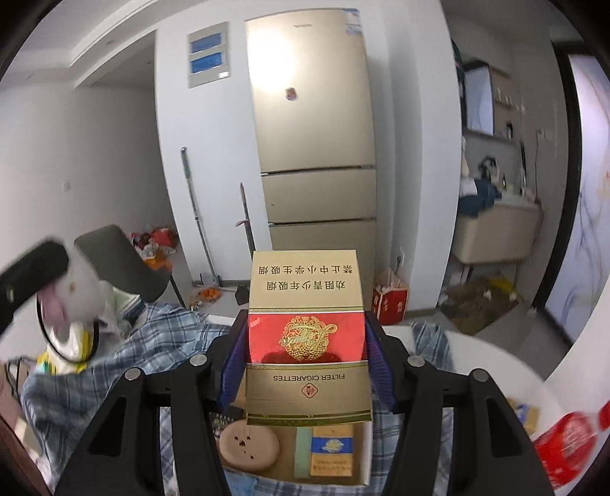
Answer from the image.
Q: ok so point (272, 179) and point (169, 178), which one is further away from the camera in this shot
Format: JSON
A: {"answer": "point (169, 178)"}
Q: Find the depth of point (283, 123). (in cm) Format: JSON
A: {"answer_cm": 90.1}
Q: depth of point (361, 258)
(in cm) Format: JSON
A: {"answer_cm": 117.1}
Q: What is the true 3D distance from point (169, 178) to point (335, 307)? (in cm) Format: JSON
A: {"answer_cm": 189.0}
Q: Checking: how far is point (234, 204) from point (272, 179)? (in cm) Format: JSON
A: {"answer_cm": 69.2}
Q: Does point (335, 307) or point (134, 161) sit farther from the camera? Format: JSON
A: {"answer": "point (134, 161)"}
